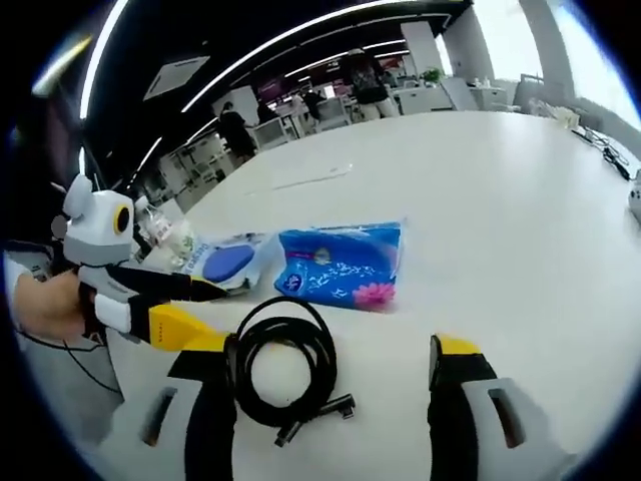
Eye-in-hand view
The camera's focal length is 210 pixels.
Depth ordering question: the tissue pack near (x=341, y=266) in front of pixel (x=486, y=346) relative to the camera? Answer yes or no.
no
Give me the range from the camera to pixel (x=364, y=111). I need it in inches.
about 91.7 inches
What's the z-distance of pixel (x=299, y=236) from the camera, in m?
about 0.228 meters
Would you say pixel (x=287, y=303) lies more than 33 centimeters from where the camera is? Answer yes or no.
no
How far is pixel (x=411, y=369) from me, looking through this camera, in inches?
about 4.9 inches
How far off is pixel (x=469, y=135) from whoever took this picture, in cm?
about 40.5 centimeters
